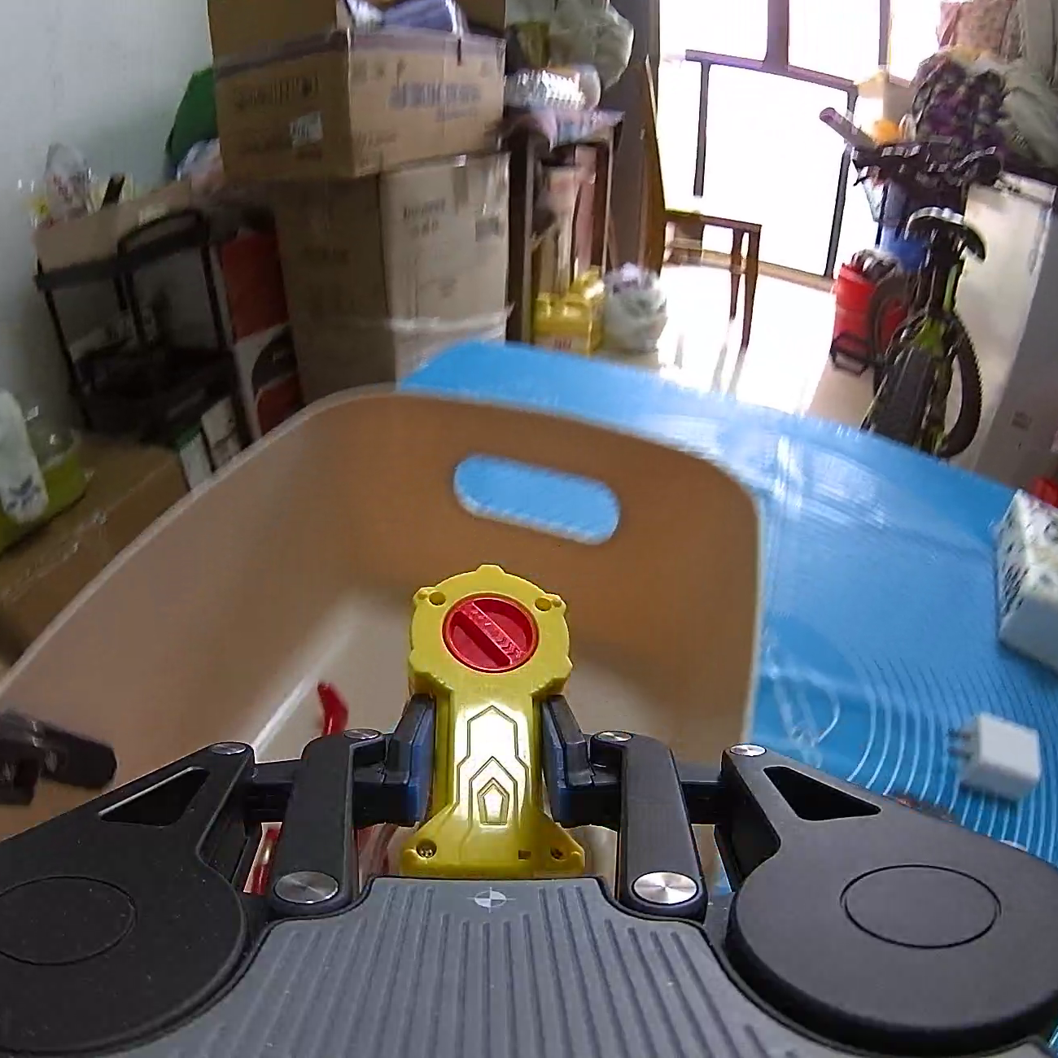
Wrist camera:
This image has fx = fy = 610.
[request] Is a rightward move in the image the correct choice for getting from the bicycle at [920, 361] to the red button at [490, 633]? Return JSON.
[reply] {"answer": "no"}
[request] Drawing a vertical divider line midway between the bicycle and the red button at [490, 633], which side of it is the bicycle on, left or right? Return JSON.
[reply] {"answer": "right"}
[request] Suppose a cable pulls the bicycle and the red button at [490, 633] toward the lens at the same speed. Does the red button at [490, 633] arrive first? Return JSON.
[reply] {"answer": "yes"}
[request] If you ran a tape measure from the lens to each object, which of the bicycle or the red button at [490, 633] would give the smaller reading? Return JSON.
[reply] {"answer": "the red button"}
